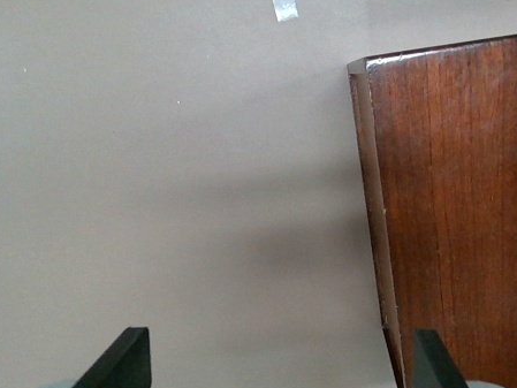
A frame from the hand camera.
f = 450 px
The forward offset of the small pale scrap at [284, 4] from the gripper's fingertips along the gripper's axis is 14.1 in.
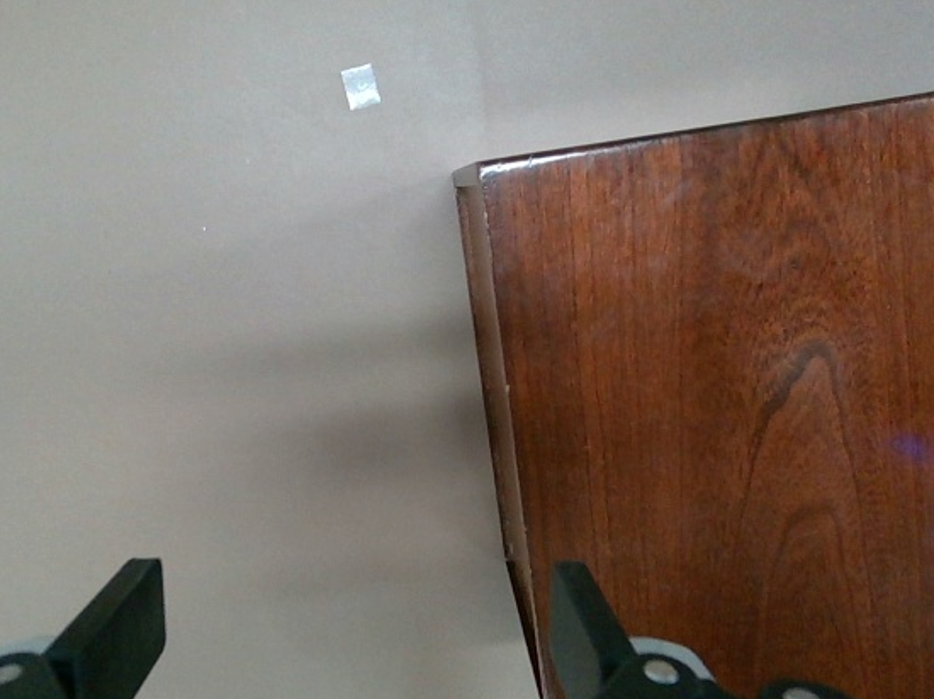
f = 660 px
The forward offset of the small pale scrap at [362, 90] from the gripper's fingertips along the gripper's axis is 14.2 in.
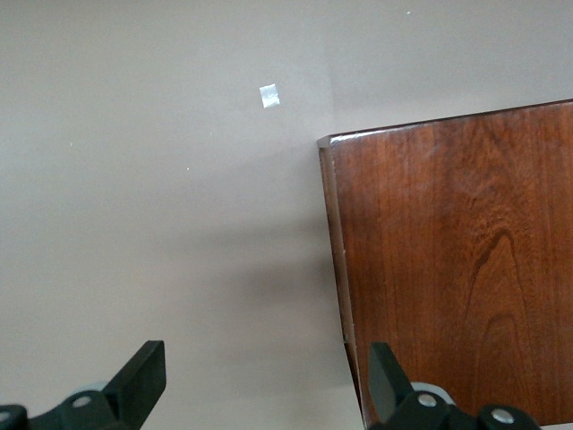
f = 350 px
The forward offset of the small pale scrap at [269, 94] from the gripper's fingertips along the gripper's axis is 14.5 in.
